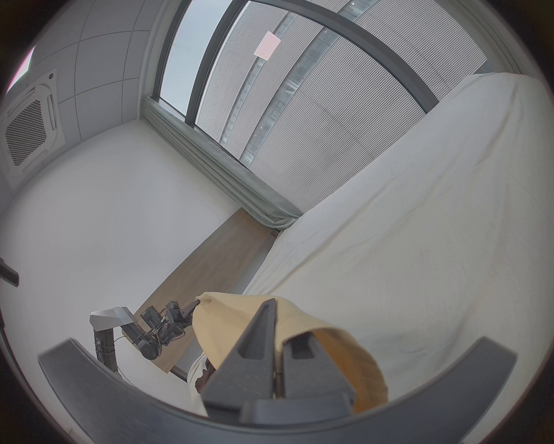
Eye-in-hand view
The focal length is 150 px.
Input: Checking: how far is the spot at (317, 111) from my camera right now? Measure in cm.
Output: approx. 86.6 cm
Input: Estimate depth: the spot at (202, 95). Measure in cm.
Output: approx. 111.2 cm
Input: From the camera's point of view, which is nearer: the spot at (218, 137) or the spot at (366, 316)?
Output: the spot at (366, 316)
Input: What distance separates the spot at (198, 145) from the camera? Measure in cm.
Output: approx. 124.8 cm
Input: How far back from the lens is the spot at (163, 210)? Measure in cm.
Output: approx. 109.7 cm
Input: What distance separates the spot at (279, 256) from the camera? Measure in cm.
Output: approx. 95.9 cm
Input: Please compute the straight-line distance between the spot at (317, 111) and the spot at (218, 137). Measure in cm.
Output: approx. 95.1 cm
